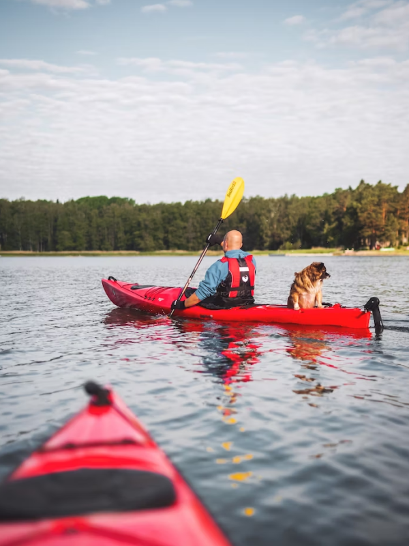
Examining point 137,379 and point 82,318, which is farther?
point 82,318

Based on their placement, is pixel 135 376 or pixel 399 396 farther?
pixel 135 376

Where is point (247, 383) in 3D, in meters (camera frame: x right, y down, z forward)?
(0.47, 1.21, 5.37)

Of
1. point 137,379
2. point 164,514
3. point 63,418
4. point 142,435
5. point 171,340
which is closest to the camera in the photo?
point 164,514

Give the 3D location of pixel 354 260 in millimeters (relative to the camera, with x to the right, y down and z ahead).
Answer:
(15759, -1322, 51344)

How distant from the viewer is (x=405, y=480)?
10.3 feet

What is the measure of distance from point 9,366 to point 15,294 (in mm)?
10522

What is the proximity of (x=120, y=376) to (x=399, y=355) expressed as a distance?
3.71 metres

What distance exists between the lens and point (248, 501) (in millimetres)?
2932

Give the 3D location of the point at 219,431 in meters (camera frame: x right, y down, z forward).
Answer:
(0.12, 1.29, 3.98)

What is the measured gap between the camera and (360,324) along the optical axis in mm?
8070

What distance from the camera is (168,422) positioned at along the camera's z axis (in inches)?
164

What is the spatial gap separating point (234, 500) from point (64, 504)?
1.36 metres

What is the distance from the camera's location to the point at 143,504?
192 cm

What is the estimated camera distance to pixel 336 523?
107 inches

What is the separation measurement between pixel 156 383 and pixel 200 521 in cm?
357

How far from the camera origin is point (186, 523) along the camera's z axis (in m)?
1.85

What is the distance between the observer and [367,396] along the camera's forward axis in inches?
192

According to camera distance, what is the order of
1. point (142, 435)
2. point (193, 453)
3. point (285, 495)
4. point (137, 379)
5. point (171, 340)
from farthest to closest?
point (171, 340) → point (137, 379) → point (193, 453) → point (285, 495) → point (142, 435)

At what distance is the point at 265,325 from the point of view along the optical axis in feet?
28.0

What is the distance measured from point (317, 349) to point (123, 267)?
3401cm

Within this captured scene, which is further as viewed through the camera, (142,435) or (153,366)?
(153,366)

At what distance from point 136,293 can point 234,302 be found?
2.98m
